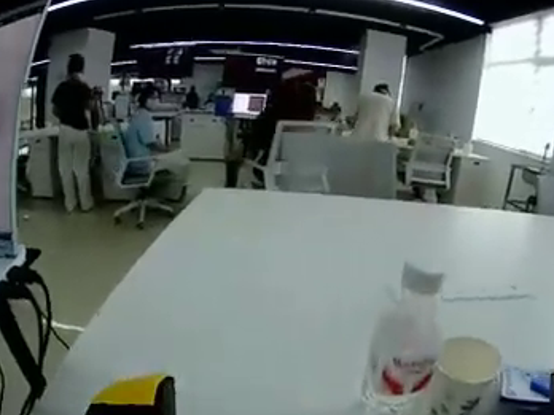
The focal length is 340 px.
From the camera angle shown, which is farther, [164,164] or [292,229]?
[164,164]

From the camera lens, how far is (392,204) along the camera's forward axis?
1.012 m

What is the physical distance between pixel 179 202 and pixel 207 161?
80.49 inches

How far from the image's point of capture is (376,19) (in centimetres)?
482.8

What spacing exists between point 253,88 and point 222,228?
2994mm

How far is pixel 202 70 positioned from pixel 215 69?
0.728 ft

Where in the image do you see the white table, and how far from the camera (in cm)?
(241, 331), 41.7 cm

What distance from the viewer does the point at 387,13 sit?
4554 millimetres

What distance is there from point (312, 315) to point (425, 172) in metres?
3.124

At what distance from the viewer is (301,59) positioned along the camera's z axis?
18.421ft

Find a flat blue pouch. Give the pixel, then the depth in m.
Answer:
[527,385], 0.253 m

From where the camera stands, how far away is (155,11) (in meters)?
4.784

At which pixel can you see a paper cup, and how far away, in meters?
(464,382), 0.218 meters

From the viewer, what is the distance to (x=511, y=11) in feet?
9.501

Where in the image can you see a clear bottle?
[400, 347]

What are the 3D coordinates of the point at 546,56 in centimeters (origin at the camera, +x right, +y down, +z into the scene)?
(274.4, -175.3, 246.8)

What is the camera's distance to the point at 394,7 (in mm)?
4300

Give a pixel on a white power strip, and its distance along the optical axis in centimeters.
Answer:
[489, 296], 48.5 centimeters

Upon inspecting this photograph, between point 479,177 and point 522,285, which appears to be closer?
point 522,285

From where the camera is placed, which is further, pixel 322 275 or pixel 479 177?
pixel 479 177

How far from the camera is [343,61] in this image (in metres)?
5.594

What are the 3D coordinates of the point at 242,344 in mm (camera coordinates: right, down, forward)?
(-49, 166, 391)
